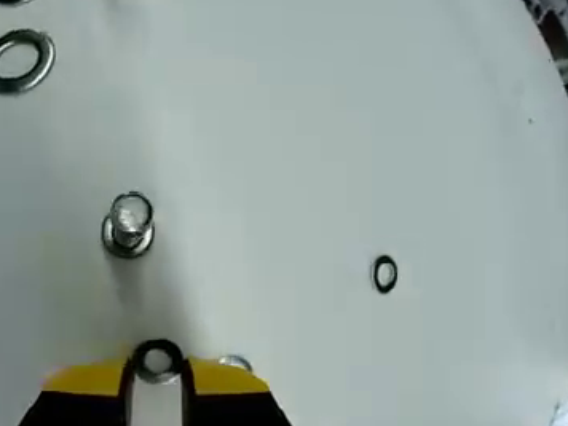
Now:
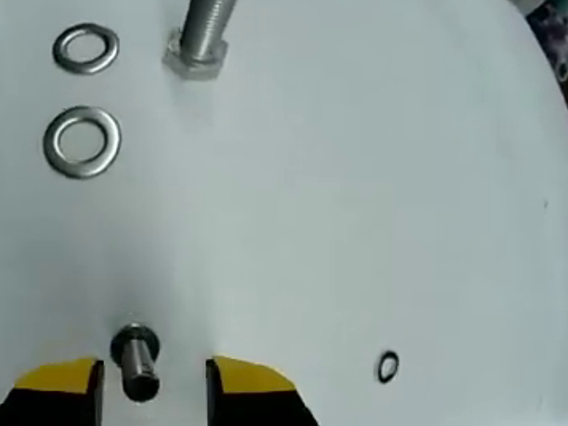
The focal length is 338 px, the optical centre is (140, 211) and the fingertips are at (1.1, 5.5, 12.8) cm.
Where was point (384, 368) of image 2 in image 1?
[381, 275]
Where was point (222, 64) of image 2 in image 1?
out of view
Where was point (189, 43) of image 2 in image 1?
out of view
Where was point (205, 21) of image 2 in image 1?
out of view
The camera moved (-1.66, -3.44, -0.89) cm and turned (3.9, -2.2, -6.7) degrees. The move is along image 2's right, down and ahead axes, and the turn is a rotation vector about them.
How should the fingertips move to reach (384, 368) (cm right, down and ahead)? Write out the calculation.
Match in image 1: (381, 275)
Lens distortion: too large to triangulate
Depth by eye ≈ 14.1 cm
Right of the camera ≈ 14.1 cm
Down from the camera ≈ 9.1 cm
From the fingertips = (right, down, depth) − fingertips = (14.1, 9.1, 14.1) − (1.1, 5.5, 12.8) = (13.0, 3.6, 1.3) cm
Would closing now pinch that exact spot? no
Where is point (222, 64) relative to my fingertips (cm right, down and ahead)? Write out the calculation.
Match in image 1: out of view, so can't triangulate
Depth by eye ≈ 16.5 cm
Right of the camera ≈ 4.4 cm
Down from the camera ≈ -7.9 cm
From the fingertips = (right, down, depth) − fingertips = (4.4, -7.9, 16.5) − (1.1, 5.5, 12.8) = (3.3, -13.4, 3.7) cm
Would closing now pinch that exact spot? no
